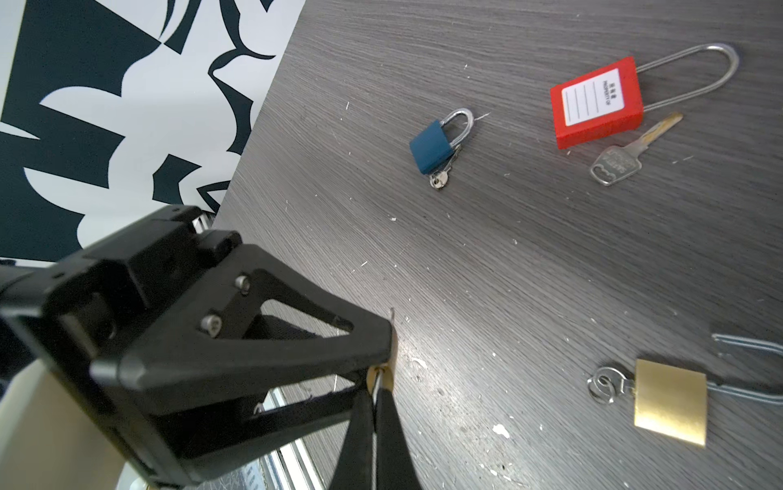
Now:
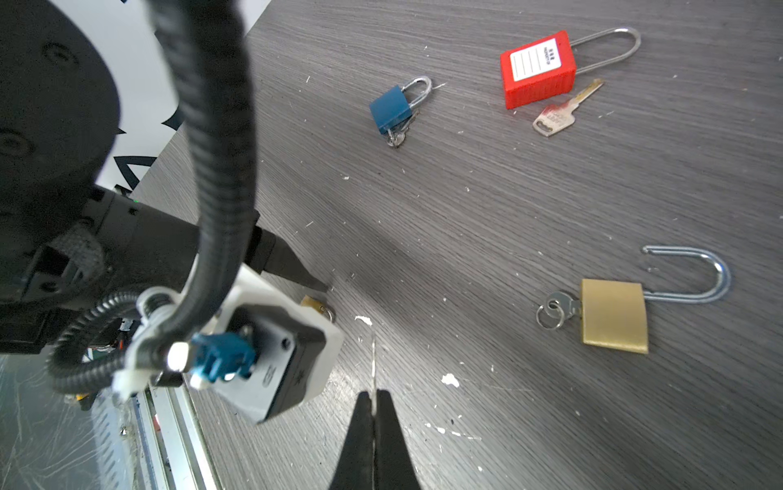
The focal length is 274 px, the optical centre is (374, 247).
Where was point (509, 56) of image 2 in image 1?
[560, 93]
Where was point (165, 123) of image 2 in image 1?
[230, 149]
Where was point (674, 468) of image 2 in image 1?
out of view
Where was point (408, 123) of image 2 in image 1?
[451, 161]
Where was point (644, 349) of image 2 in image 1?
[701, 443]
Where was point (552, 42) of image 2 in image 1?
[614, 73]
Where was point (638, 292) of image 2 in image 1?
[701, 382]
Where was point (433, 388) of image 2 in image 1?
[485, 434]
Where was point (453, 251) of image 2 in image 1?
[501, 306]
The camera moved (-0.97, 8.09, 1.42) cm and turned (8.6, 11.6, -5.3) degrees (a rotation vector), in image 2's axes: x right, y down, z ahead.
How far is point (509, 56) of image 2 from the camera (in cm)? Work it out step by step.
Match in image 1: (560, 93)
Lens distortion: small, but non-square pixels can throw off triangulation
Estimated depth ≈ 21.7 cm
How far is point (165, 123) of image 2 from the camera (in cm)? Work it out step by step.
Match in image 1: (230, 149)
Lens distortion: small
With the camera's turn undone = (230, 149) rotated by (-8.6, -11.6, 5.3) degrees = (169, 167)
Disparity in y = 167 - 123 = 44 px
Pixels from centre = 167 - 247 = -80 px
Depth = (focal length · move down - pixels from centre · move ahead) / disparity = (274 · 8.09 - (-80) · 1.42) / 44 = (2216.66 - (-113.6)) / 44 = 2330.26 / 44 = 53.0 cm
